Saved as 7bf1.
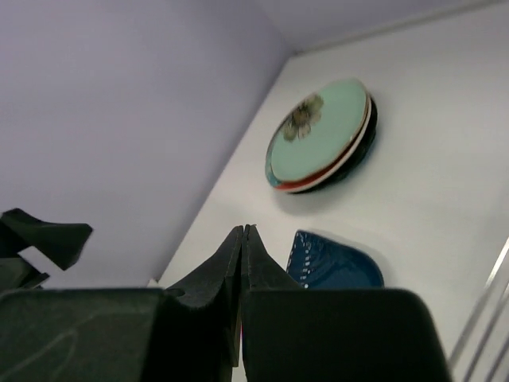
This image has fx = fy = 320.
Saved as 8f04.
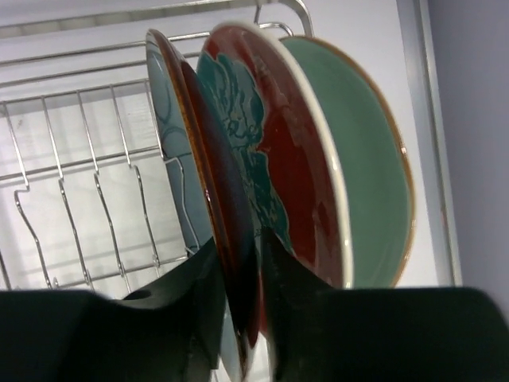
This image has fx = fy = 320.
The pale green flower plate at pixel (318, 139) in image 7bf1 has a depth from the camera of 21 inches.
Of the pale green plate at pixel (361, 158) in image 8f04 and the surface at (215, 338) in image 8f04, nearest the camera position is the surface at (215, 338) in image 8f04.
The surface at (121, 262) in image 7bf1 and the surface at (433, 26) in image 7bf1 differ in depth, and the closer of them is the surface at (433, 26) in image 7bf1.
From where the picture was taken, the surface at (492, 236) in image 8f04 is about 14 inches away.
